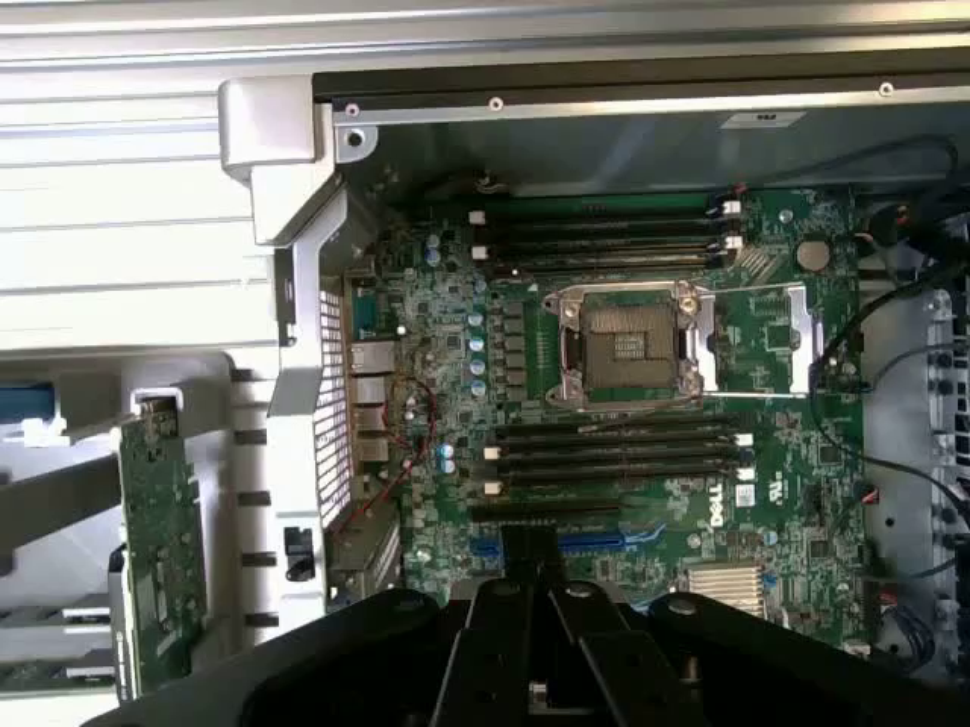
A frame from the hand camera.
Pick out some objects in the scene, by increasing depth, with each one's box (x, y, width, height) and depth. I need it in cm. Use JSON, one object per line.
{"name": "black cable", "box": [747, 135, 212, 53], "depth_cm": 27.2}
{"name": "green circuit board card", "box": [118, 400, 88, 295], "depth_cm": 32.3}
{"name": "black cable", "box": [906, 167, 64, 56], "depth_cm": 32.4}
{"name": "green computer motherboard", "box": [349, 189, 516, 458], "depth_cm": 35.8}
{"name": "black cable", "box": [882, 604, 53, 68], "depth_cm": 35.8}
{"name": "silver metal heatsink", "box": [687, 563, 78, 55], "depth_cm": 35.9}

